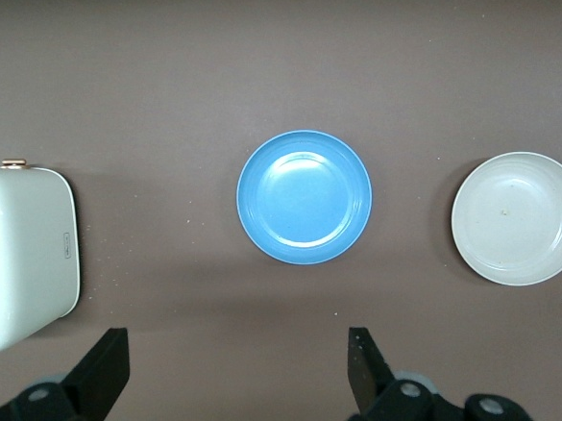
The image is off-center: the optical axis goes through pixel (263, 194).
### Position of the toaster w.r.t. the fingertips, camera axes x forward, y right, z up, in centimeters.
(28.2, -28.6, 4.9)

